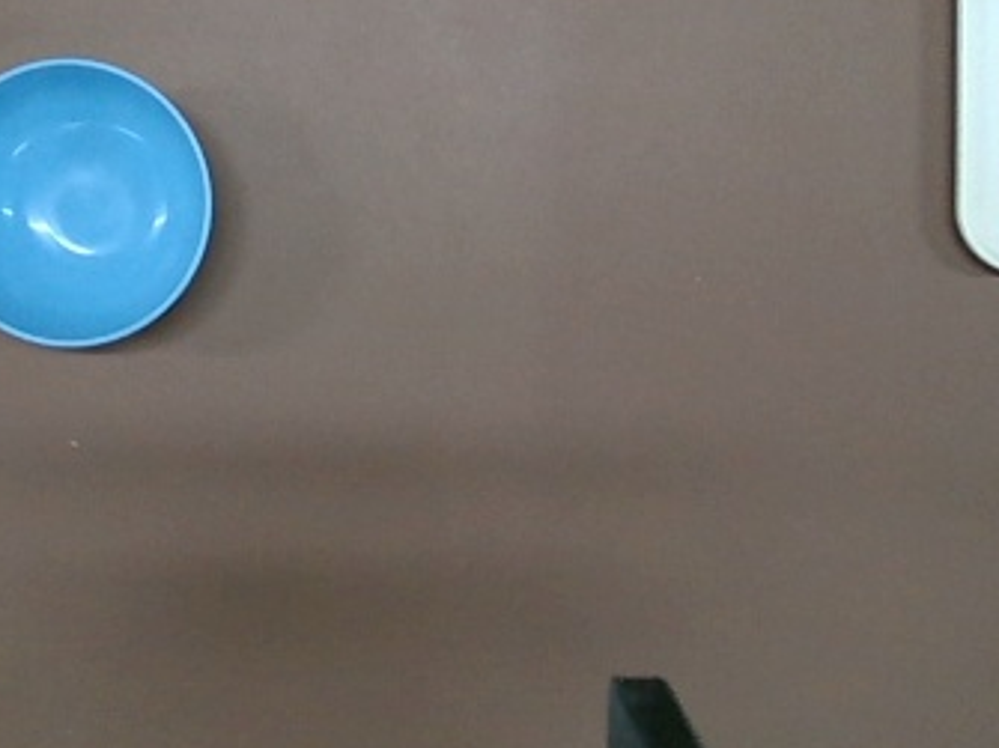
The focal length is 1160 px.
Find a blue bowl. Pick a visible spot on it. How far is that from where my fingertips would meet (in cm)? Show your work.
Where the fingertips would meet: at (271, 703), depth ≈ 16.4 cm
Blue bowl: at (73, 195), depth ≈ 57.4 cm
Ahead = object depth − fingertip depth = 57.4 − 16.4 = 41.0 cm
Right of the fingertips ≈ -12.4 cm
Down from the fingertips ≈ -9.8 cm
Straight-line distance = √(ahead² + right² + down²) = √(41.0² + (-12.4)² + (-9.8)²) = 43.9 cm
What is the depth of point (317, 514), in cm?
58.7
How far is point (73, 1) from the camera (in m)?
0.579
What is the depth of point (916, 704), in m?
0.584
